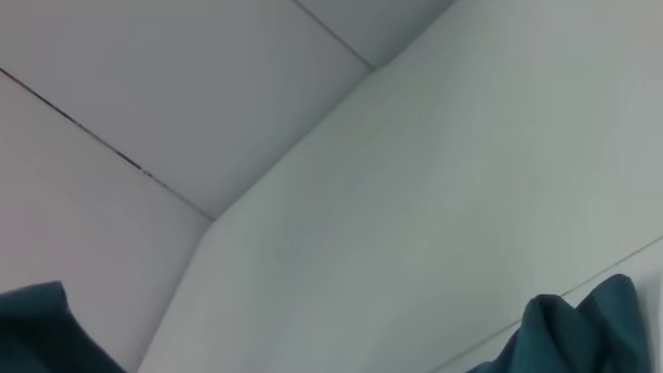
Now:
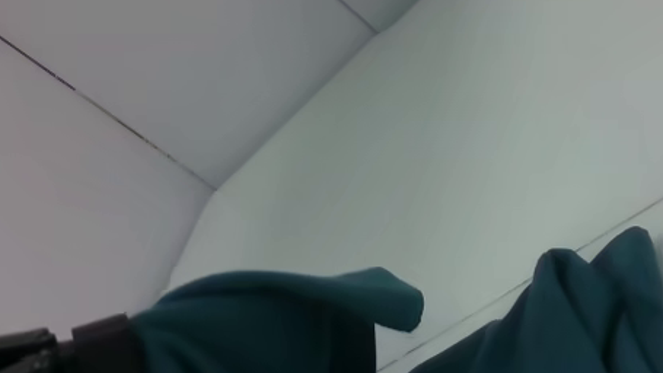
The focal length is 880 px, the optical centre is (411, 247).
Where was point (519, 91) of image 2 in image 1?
[510, 133]
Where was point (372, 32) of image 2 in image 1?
[369, 69]
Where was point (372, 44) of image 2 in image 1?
[368, 79]
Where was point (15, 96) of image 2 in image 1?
[15, 128]
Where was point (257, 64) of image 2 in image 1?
[255, 98]
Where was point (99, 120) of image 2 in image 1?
[98, 151]
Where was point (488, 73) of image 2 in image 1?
[481, 114]
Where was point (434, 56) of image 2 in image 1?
[429, 94]
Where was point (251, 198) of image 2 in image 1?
[247, 230]
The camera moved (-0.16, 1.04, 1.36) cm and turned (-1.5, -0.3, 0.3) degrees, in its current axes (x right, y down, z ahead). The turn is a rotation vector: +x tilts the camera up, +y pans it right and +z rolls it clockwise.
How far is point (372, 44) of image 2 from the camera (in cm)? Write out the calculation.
In image 1: (368, 79)
Lens distortion: small
Without the rotation = (368, 79) rotated by (1.5, 0.3, -0.3) degrees = (371, 55)
Shift in y = 55 - 44 = 11 px
Pixels from centre = 55 - 247 = -192 px
Depth = (focal length × move down - pixels from centre × move ahead) / shift = (880 × 1.04 - (-192) × 1.36) / 11 = (915.2 - (-261.12)) / 11 = 1176.32 / 11 = 106.9 cm
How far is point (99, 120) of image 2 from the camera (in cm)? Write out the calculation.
In image 1: (98, 151)
Lens distortion: small
Without the rotation = (98, 151) rotated by (1.5, 0.3, -0.3) degrees = (102, 129)
Shift in y = 129 - 120 = 9 px, too small to triangulate
Depth by eye ≈ 120.2 cm
